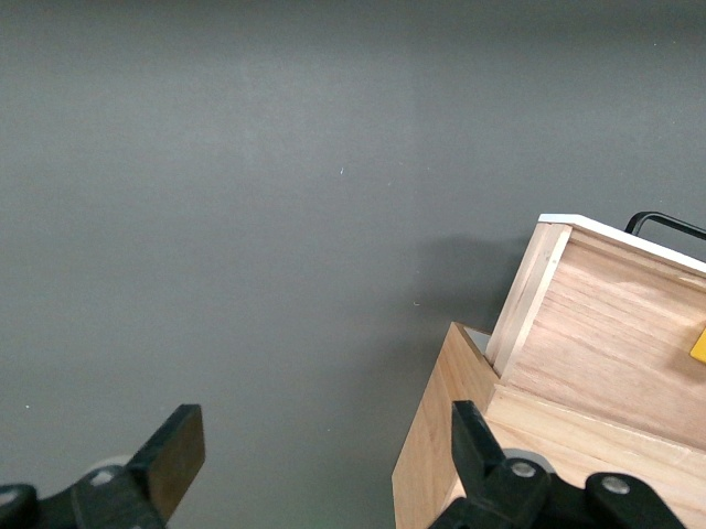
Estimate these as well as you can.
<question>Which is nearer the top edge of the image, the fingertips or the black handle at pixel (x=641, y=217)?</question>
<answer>The black handle at pixel (x=641, y=217) is closer to the top edge than the fingertips.</answer>
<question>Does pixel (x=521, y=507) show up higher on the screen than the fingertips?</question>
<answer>No.</answer>
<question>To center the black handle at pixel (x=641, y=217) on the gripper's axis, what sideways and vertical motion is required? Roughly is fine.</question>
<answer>The gripper should go 29 cm right and 9 cm up.</answer>
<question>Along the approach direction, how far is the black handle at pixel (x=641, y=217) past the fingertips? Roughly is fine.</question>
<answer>About 26 cm along the axis.</answer>
